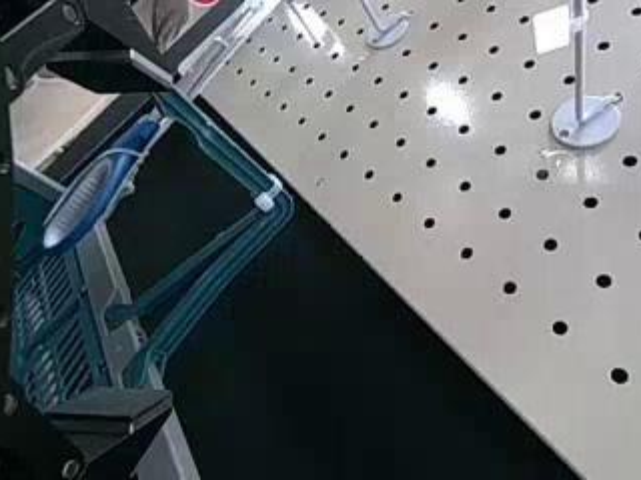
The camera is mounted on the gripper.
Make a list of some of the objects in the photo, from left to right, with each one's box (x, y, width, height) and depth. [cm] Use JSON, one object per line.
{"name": "metal stand", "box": [361, 0, 50, 50], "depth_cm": 33.2}
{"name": "white paper tag", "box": [533, 4, 38, 50], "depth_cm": 17.1}
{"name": "metal stand", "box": [551, 0, 72, 148], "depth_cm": 22.8}

